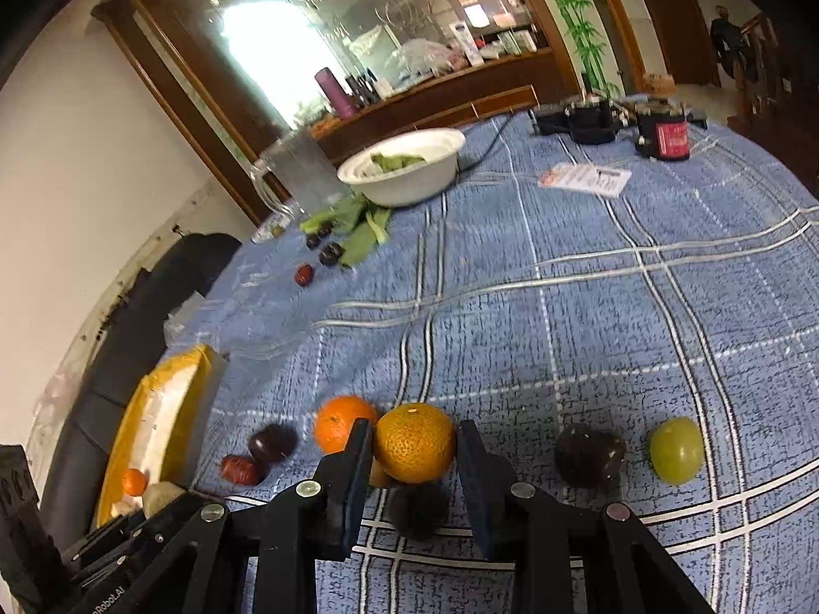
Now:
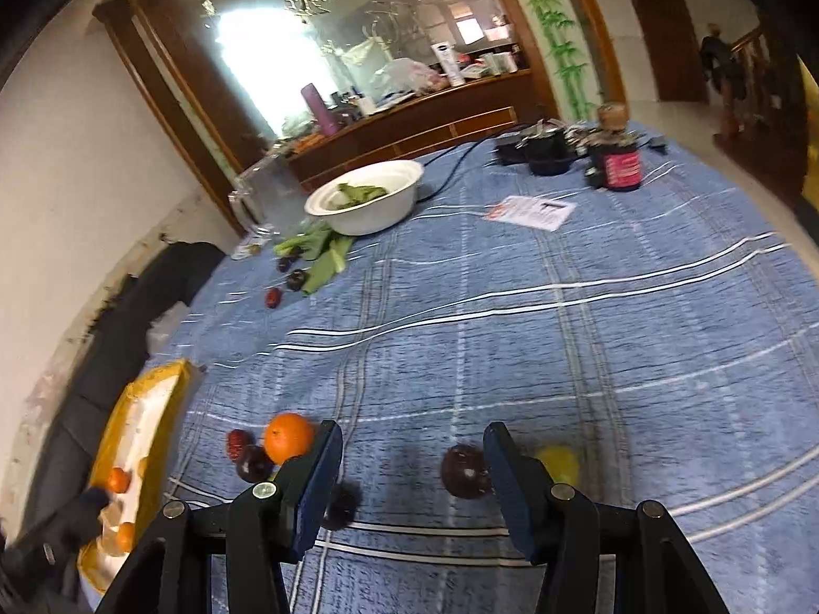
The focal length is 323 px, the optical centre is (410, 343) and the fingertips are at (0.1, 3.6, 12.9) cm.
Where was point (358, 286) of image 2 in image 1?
[410, 254]
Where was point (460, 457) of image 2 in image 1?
[586, 438]
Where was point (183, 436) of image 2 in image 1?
[207, 430]
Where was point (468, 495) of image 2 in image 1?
[588, 484]
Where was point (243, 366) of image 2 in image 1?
[273, 349]
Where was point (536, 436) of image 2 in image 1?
[647, 412]
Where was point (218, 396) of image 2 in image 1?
[244, 385]
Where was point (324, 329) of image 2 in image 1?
[373, 301]
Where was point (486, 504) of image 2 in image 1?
[606, 494]
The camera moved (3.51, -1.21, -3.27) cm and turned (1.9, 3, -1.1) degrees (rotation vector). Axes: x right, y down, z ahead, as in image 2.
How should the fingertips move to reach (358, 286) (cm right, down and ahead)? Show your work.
Match in image 1: (410, 254)
Lens distortion: small
With the camera's turn undone = (410, 254) rotated by (-1.9, -3, 1.1) degrees = (395, 265)
Parallax in x = 395 - 358 = 37 px
Pixels from centre = 395 - 410 = -15 px
Depth = (focal length * move right - pixels from centre * move ahead) / parallax = (323 * 3.51 - (-15) * (-3.27)) / 37 = (1133.73 - 49.05) / 37 = 1084.68 / 37 = 29.3 cm
Right of the camera = (x - centre x) * depth / focal length = (358 - 410) * 29.3 / 323 = -4.7 cm
Down from the camera = (y - centre y) * depth / focal length = (286 - 343) * 29.3 / 323 = -5.2 cm
From the fingertips = (right, down, depth) - fingertips = (-4.7, -5.2, 29.3) - (0.1, 3.6, 12.9) = (-4.8, -8.8, 16.4) cm
Between the fingers? no
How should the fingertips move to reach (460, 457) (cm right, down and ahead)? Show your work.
Match in image 1: (586, 438)
Lens distortion: too large to triangulate
Estimated depth ≈ 14.0 cm
Right of the camera ≈ 2.3 cm
Down from the camera ≈ 5.2 cm
From the fingertips = (right, down, depth) - fingertips = (2.3, 5.2, 14.0) - (0.1, 3.6, 12.9) = (2.2, 1.6, 1.1) cm
Between the fingers? maybe
